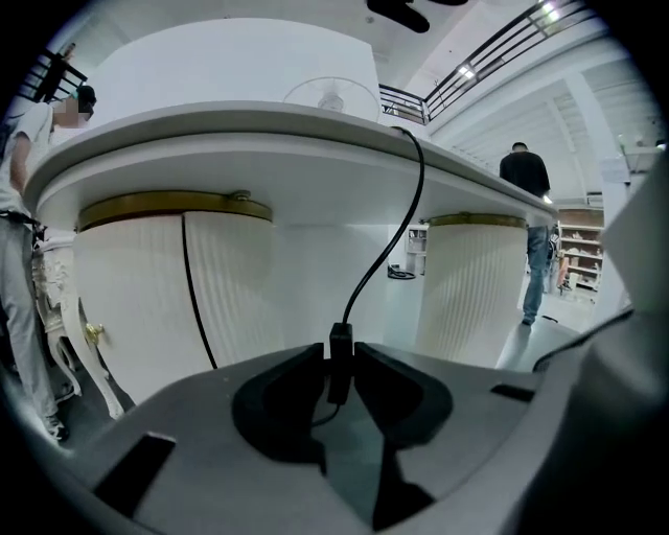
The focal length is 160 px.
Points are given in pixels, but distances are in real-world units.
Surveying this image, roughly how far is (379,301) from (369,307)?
0.058 meters

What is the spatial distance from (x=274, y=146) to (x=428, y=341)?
0.510m

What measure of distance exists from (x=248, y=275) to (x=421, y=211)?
341mm

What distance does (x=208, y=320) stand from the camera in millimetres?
150

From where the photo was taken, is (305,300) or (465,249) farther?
(305,300)

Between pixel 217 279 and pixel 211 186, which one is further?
pixel 217 279

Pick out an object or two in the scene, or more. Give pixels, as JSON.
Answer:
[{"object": "standing person", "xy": [527, 172]}, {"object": "balcony railing", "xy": [503, 47]}]

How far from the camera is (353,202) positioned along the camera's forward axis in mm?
247

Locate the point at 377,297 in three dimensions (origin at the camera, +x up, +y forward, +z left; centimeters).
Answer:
(-13.5, 70.0, -18.7)

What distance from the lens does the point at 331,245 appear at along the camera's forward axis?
62.3 cm

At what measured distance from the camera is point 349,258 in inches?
25.42

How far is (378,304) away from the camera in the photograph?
0.707m

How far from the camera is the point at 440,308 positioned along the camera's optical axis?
13.65 inches

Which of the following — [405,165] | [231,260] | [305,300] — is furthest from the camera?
[305,300]

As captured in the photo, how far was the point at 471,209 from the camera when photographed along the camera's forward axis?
0.225 metres

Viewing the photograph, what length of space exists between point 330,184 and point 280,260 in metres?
0.484

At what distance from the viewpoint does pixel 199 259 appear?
0.139 metres

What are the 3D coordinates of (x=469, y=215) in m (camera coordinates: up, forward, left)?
(0.109, 0.263, -0.277)
